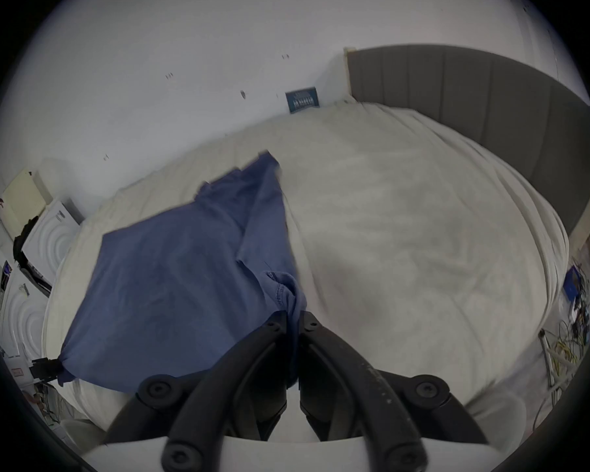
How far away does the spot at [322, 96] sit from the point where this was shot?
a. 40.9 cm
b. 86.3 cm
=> b.
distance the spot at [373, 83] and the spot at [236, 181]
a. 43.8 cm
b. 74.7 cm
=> b.
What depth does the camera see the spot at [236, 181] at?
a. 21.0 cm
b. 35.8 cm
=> b.
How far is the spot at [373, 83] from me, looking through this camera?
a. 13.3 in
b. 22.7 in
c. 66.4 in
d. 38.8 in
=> b.
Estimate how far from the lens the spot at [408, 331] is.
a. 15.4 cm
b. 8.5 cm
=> a.
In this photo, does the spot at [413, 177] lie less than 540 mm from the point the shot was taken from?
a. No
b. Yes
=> b.
